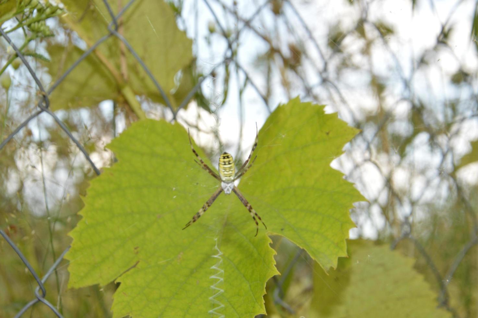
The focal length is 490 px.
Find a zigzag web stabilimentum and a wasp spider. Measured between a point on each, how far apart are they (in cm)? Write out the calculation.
Zigzag web stabilimentum: at (217, 282), depth: about 16.8 cm
Wasp spider: at (226, 181), depth: about 18.6 cm
Difference in the image plane: about 3.4 cm
Depth difference = 18.6 - 16.8 = 1.8 cm
Total distance = sqrt(difference in the image plane^2 + depth difference^2) = sqrt(3.4^2 + 1.8^2) = 3.8 cm
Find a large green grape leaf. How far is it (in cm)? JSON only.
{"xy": [224, 230], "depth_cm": 18.4}
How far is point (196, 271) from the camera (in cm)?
17.5
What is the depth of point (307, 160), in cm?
18.3
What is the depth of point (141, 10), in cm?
23.4
